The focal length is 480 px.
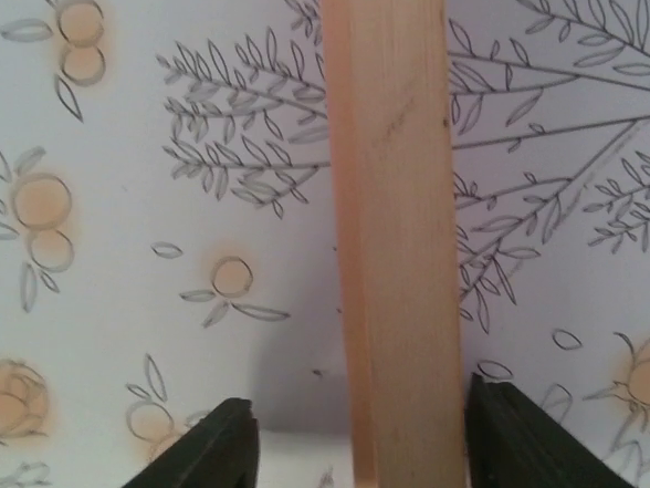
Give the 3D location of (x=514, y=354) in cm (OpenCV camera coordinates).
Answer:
(3.8, 2.2, 9.3)

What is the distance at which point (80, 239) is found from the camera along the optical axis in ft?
0.33

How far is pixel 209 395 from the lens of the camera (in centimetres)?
10.1

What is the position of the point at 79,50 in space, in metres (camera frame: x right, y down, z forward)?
(-0.049, -0.038, 0.097)

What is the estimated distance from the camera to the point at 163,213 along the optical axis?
0.323ft

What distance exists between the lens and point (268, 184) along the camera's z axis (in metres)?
0.10

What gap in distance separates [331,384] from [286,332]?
0.01 m

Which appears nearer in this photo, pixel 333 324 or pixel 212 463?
pixel 212 463

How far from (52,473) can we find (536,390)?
0.348ft

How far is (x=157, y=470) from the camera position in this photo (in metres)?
0.06

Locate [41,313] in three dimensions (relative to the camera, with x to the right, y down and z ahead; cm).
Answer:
(-6.0, 1.5, 10.3)

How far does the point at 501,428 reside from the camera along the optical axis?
75 mm

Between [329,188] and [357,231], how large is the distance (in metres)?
0.01

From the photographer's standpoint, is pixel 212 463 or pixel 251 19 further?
pixel 251 19

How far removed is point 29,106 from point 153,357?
0.06 m

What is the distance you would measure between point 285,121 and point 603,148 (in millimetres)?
62

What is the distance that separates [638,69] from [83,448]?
137 mm

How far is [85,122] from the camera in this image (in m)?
0.10

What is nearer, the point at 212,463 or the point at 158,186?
the point at 212,463

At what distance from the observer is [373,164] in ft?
0.27

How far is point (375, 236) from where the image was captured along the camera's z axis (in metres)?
0.08
